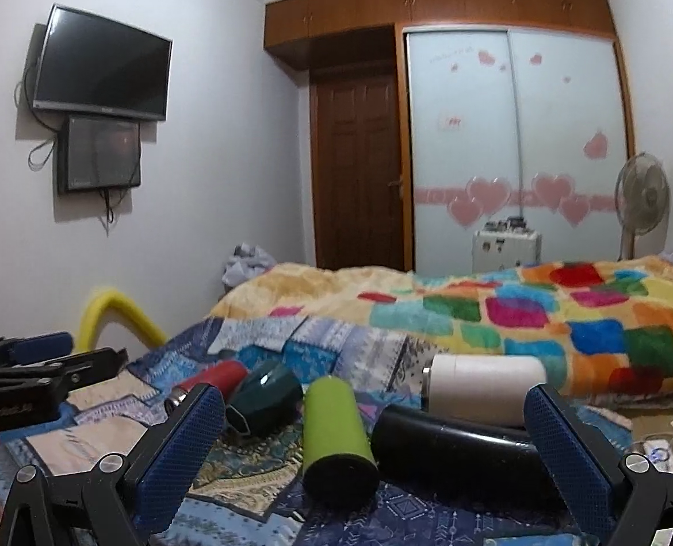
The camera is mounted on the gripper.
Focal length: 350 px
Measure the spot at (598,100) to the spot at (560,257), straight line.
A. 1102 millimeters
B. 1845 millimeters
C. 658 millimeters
A
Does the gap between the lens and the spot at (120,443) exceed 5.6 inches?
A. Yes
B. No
A
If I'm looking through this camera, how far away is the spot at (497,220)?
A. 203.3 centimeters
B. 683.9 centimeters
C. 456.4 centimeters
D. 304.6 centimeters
A
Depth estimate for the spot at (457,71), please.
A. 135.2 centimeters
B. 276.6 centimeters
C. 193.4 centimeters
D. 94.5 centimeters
C
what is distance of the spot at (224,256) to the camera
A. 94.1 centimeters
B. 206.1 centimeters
B
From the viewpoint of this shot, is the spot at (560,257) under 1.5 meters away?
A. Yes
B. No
B
